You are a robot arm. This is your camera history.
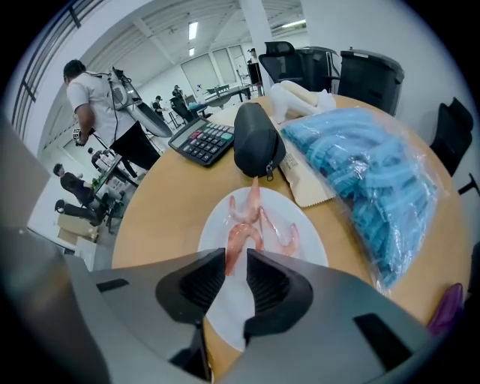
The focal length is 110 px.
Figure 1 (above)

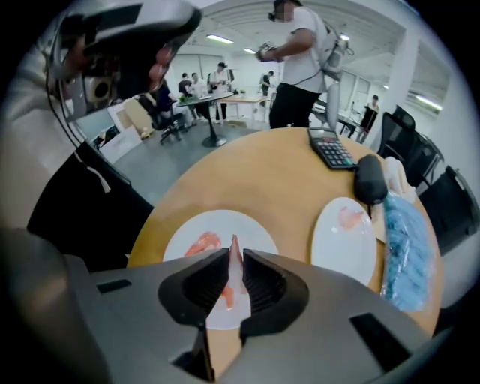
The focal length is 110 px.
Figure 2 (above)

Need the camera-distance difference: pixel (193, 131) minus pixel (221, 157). The gap is 1.838 m.
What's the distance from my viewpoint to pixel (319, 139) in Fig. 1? About 0.117 m.
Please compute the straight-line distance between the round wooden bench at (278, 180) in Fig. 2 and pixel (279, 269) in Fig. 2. My estimate is 0.178 m.
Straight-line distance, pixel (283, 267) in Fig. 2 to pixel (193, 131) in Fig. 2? About 2.618 m apart.
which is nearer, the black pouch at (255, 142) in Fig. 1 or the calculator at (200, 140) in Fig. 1 That would be the black pouch.
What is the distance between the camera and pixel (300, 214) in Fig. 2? 0.171 m.
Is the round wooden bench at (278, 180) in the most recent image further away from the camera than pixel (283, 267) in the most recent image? yes
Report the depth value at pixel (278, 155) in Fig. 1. 0.108 m from the camera.
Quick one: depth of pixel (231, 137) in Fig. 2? About 1.910 m.
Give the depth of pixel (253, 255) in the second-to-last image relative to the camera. Somewhere near 0.091 m.
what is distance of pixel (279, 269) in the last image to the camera Looks like 0.064 m.
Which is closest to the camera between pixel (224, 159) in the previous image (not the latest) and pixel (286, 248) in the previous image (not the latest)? Pixel (286, 248) in the previous image (not the latest) is nearer the lens.
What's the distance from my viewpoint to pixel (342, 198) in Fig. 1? Estimated at 0.100 m.
